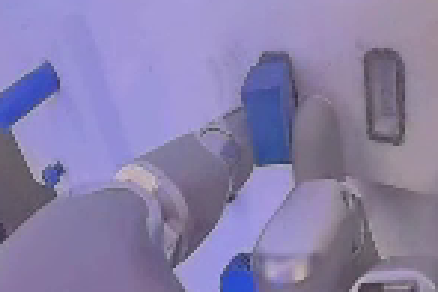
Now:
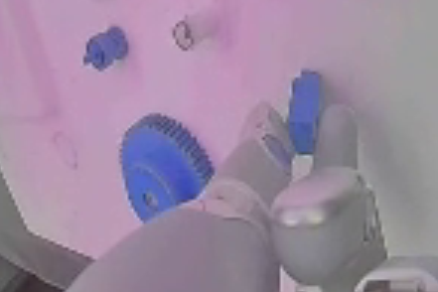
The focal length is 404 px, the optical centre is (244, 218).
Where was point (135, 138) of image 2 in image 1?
[242, 278]
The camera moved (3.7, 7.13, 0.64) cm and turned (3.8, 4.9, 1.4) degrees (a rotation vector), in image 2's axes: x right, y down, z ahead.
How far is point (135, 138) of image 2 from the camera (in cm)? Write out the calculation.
In image 1: (242, 278)
Lens distortion: too large to triangulate
Estimated depth ≈ 19.8 cm
